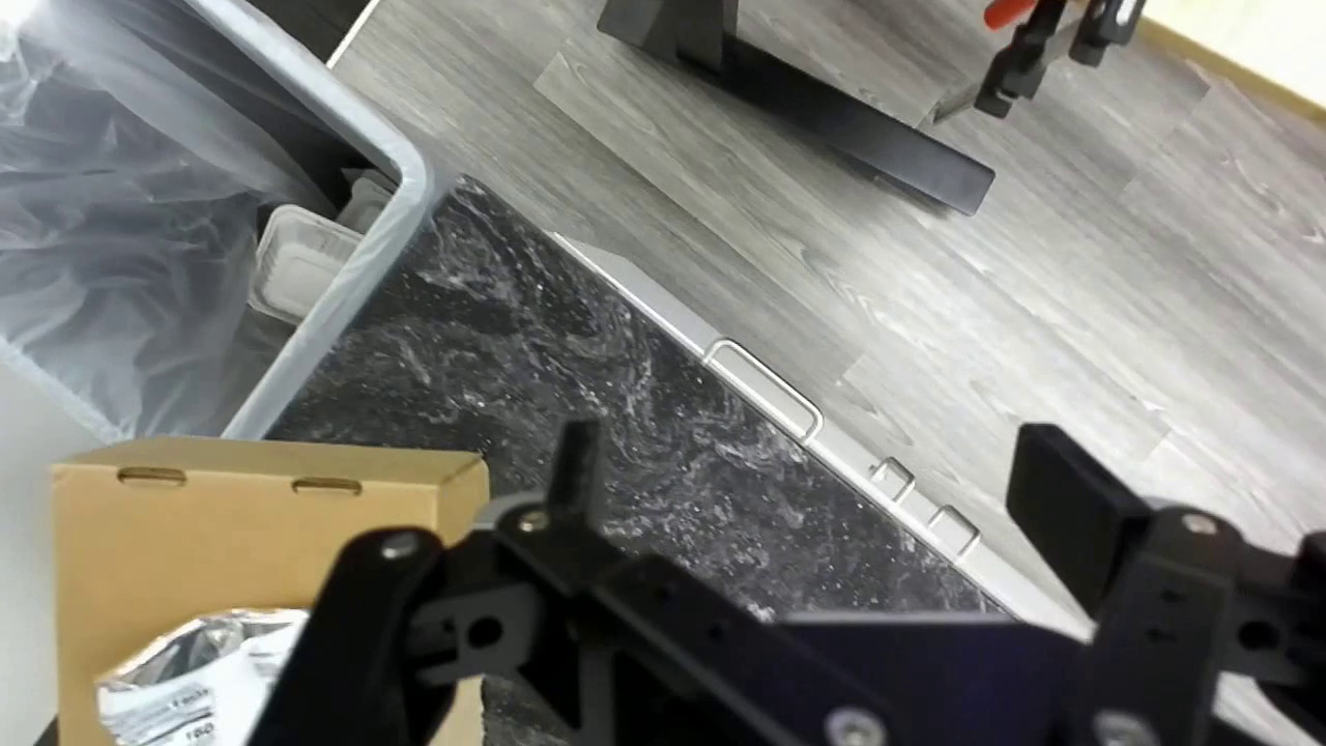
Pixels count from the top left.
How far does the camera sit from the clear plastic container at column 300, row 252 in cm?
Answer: 98.8
